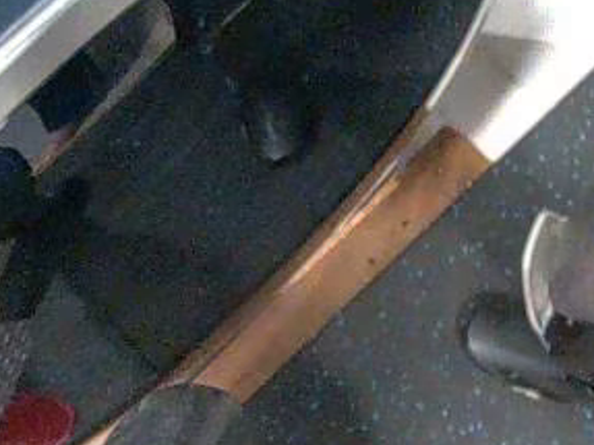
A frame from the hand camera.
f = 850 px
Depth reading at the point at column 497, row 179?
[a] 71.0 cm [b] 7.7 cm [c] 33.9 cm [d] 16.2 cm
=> [a] 71.0 cm
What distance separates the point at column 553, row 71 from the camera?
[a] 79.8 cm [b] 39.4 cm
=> [a] 79.8 cm
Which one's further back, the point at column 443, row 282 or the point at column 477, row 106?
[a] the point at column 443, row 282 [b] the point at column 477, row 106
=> [b] the point at column 477, row 106
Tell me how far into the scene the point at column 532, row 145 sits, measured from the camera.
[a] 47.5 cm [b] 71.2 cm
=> [b] 71.2 cm
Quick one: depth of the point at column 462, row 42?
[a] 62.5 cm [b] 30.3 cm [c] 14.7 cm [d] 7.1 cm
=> [a] 62.5 cm
